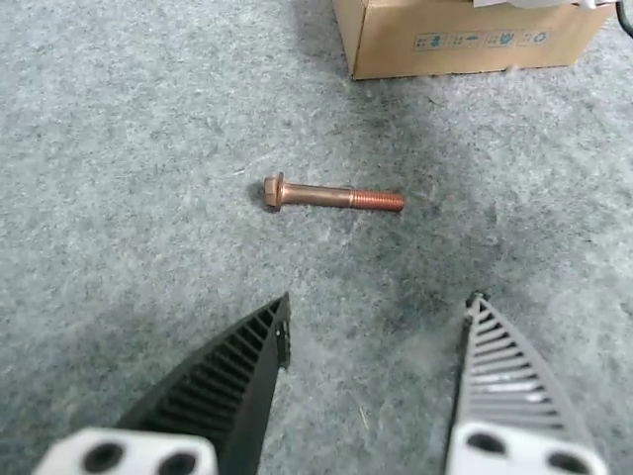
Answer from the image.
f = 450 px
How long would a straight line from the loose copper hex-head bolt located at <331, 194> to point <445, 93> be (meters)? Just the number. 0.112
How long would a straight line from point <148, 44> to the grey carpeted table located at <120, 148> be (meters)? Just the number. 0.087
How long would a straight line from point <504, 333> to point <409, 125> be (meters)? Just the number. 0.189
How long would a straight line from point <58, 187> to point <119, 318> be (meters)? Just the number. 0.087
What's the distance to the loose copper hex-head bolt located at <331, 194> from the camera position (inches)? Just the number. 9.3
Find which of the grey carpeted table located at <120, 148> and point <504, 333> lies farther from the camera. grey carpeted table located at <120, 148>
